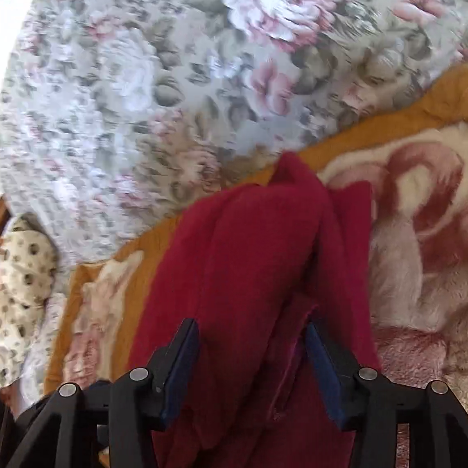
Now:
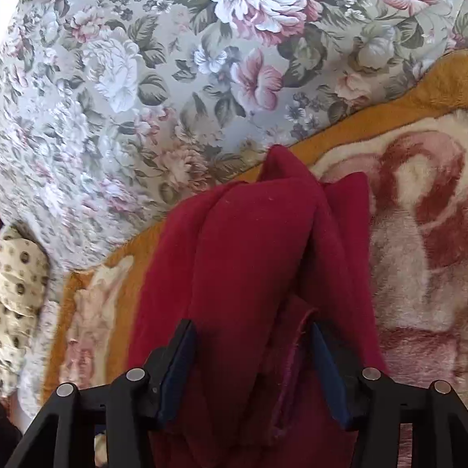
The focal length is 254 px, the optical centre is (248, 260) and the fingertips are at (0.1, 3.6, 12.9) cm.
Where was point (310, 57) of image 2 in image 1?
[321, 66]
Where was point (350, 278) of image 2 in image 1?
[349, 278]
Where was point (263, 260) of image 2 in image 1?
[272, 260]
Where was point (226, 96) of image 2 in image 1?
[239, 100]
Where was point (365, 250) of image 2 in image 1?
[365, 254]
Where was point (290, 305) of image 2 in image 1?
[293, 302]
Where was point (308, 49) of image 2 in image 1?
[319, 58]
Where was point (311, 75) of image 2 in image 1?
[321, 83]
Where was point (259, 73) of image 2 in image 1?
[271, 80]
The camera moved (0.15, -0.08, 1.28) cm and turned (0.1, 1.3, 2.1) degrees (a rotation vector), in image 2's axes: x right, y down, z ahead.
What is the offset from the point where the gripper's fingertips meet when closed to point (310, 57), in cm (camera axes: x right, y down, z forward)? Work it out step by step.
Same point in image 1: (321, 66)
Lens distortion: too large to triangulate
Depth by eye ≈ 18.3 cm
Right of the camera ≈ 6.1 cm
Down from the camera ≈ -19.8 cm
Offset = (right, down, depth) - fingertips = (6.1, -19.8, 18.3) - (0.1, 3.6, 12.9) = (6.0, -23.4, 5.4) cm
Is that point where the fingertips would close? no
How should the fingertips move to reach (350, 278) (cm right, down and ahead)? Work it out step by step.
Same point in image 1: (349, 278)
Lens distortion: small
Corrected for the turn = (349, 278) rotated by (-0.1, -1.3, -2.1) degrees = (343, 275)
Shift in x = 343 - 350 = -7 px, too small to triangulate
Depth by eye ≈ 11.1 cm
Right of the camera ≈ 4.8 cm
Down from the camera ≈ 0.8 cm
Offset = (right, down, depth) - fingertips = (4.8, 0.8, 11.1) - (0.1, 3.6, 12.9) = (4.7, -2.8, -1.8) cm
Is that point where the fingertips would close? no
